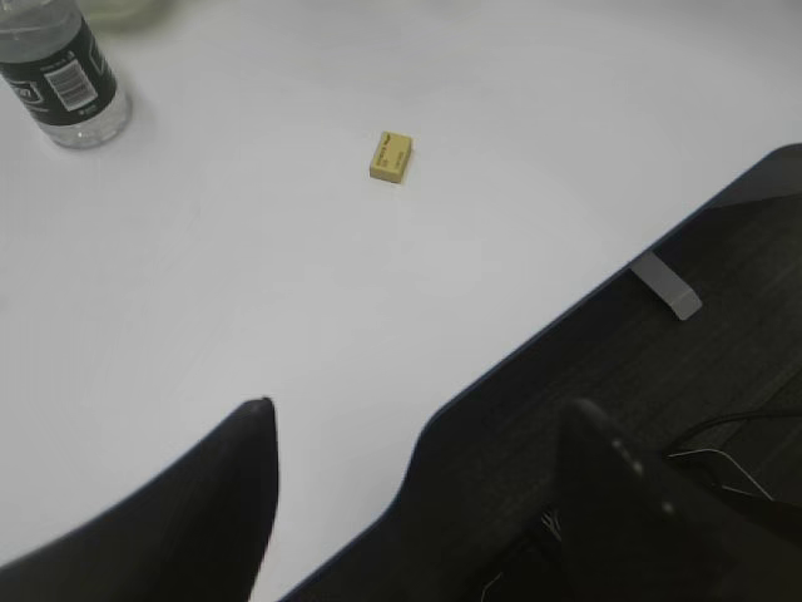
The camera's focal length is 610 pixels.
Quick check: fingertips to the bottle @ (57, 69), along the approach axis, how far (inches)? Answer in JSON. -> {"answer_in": 10.4}
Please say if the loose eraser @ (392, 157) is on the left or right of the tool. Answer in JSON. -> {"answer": "left"}
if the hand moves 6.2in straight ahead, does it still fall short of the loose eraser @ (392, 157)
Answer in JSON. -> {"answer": true}
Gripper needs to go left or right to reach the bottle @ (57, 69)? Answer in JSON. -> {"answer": "left"}
